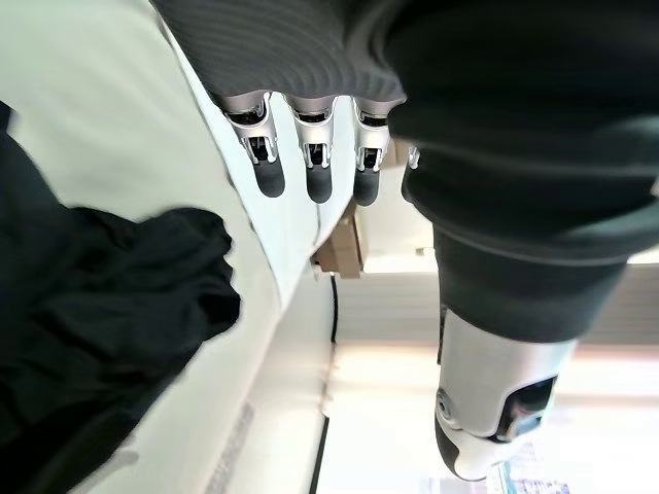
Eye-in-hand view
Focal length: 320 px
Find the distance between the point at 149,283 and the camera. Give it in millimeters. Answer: It's about 302 millimeters away.
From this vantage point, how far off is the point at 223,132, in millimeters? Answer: Its depth is about 494 millimeters.
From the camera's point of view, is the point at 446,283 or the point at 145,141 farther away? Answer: That would be the point at 145,141.
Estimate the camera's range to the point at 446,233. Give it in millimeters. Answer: Depth: 67 millimeters.
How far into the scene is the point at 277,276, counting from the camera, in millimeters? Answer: It's about 670 millimeters away.
